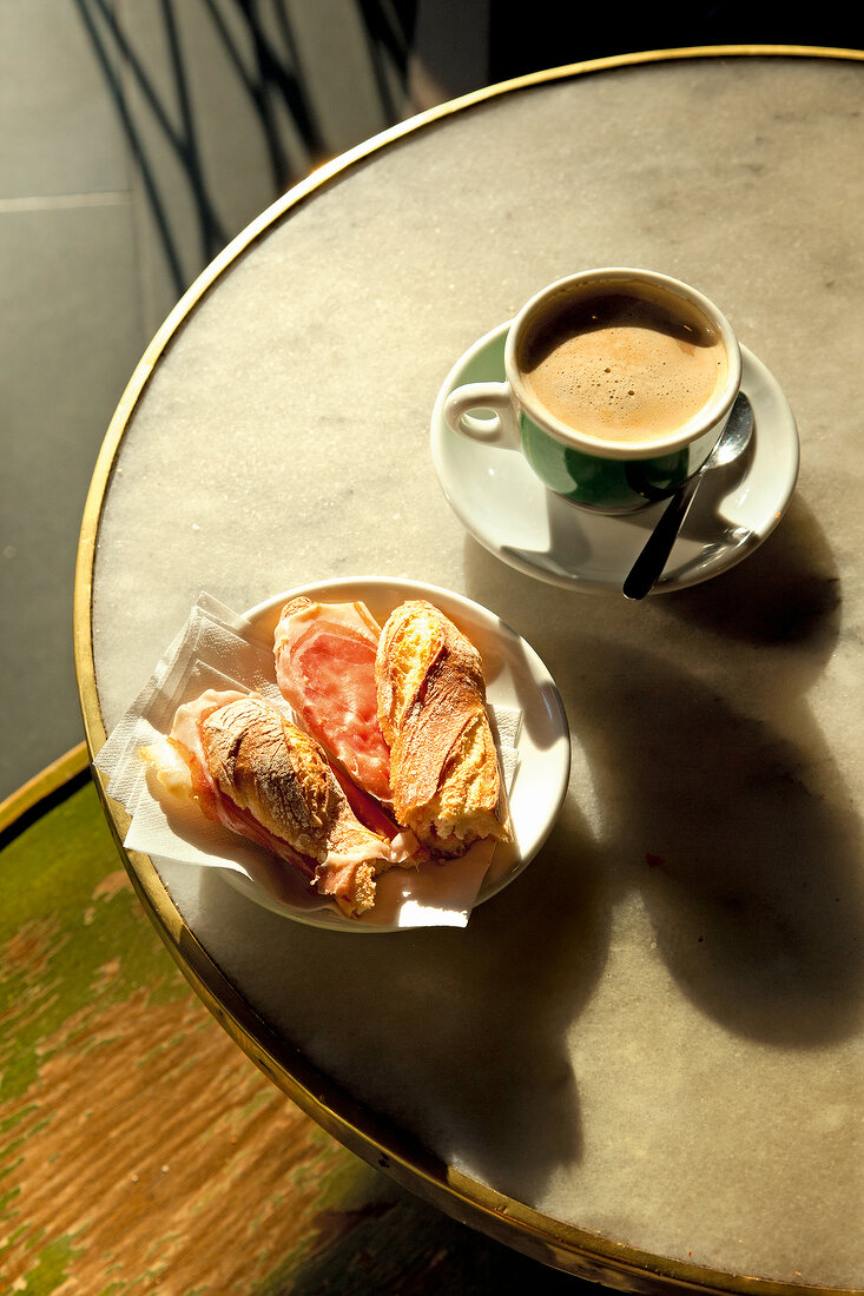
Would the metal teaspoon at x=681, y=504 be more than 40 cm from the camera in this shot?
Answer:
yes
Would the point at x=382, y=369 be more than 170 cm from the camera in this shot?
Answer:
no
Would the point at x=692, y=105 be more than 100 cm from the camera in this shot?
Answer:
no
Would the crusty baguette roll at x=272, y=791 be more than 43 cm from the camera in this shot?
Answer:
yes
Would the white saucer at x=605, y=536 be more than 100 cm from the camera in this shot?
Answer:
no
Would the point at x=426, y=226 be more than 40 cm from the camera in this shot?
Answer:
yes
